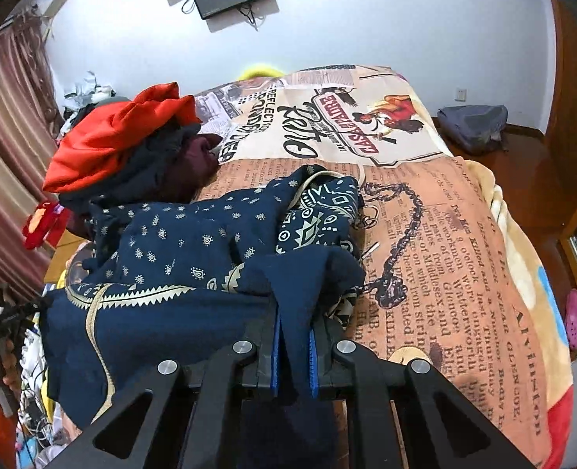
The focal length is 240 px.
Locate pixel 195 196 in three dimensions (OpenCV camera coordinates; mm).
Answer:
(-140, -58, 342)

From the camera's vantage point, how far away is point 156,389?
51mm

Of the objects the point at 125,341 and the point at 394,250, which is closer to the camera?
the point at 125,341

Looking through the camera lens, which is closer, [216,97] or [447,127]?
[216,97]

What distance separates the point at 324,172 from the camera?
28.7 centimetres

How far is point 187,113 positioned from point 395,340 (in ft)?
1.392

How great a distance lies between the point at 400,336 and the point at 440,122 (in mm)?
1393

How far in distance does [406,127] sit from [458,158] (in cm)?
18.8

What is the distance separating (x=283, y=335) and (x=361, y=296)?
91 millimetres

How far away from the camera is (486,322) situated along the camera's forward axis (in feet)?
0.357

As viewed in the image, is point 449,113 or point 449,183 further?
point 449,113

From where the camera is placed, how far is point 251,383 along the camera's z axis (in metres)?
0.061

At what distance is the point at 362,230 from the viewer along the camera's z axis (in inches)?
8.92

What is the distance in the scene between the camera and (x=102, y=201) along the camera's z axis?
27.8cm

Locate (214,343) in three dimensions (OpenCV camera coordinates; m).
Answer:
(-0.042, 0.061, 0.121)

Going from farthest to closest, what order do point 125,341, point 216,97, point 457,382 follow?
point 216,97, point 125,341, point 457,382

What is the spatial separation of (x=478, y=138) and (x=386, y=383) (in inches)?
53.42

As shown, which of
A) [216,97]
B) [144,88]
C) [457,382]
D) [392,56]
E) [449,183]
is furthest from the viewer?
[144,88]

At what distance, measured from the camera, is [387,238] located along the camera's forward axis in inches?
7.69

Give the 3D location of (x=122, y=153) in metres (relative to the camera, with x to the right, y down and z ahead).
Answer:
(-0.222, -0.112, 0.255)

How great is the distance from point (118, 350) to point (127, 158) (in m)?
0.257

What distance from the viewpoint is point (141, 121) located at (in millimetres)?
243

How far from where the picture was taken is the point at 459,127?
2.996 feet
